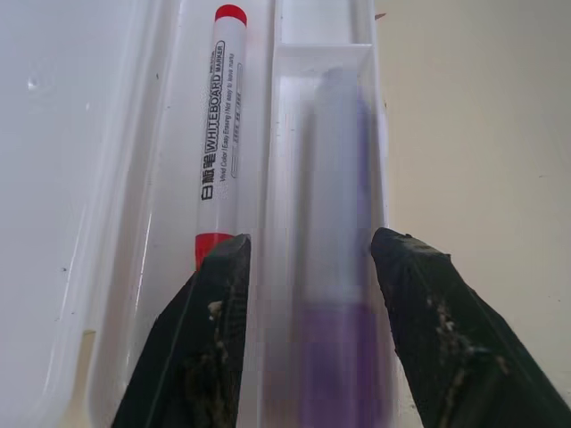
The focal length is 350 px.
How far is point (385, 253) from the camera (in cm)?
9.7
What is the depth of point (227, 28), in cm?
13.1
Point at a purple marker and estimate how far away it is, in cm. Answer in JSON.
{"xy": [340, 372], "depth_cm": 9.5}
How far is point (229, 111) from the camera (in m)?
0.123
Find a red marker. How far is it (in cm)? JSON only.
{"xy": [219, 160], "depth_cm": 11.8}
